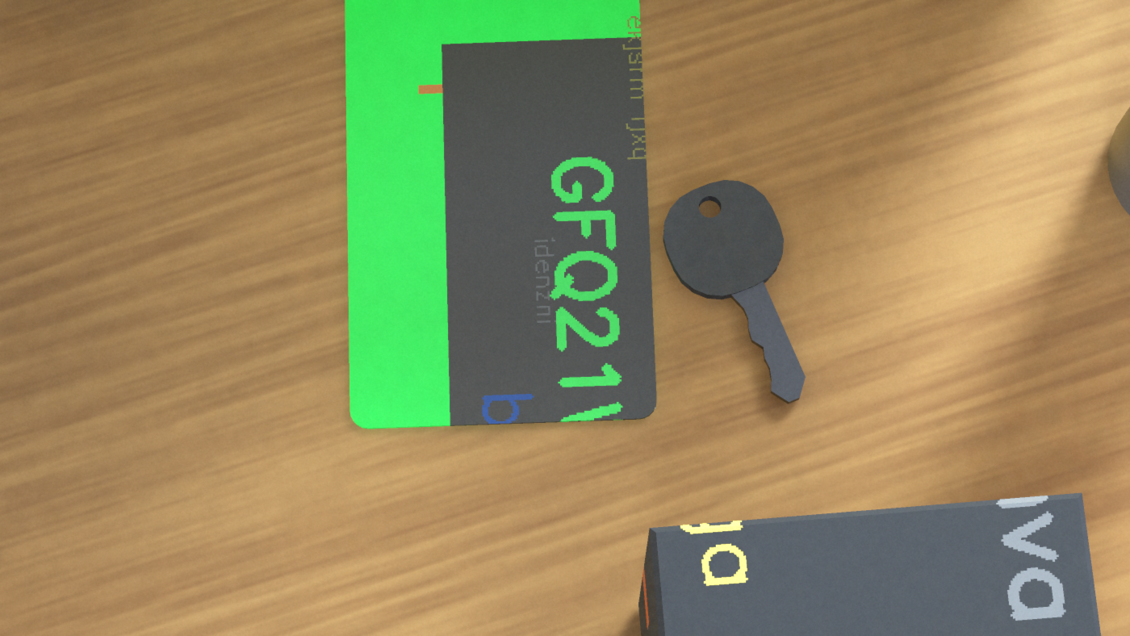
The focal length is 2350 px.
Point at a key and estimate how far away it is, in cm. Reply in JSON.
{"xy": [736, 266], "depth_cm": 41.6}
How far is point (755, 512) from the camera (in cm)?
40.8
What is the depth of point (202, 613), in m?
0.41
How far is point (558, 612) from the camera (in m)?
0.41
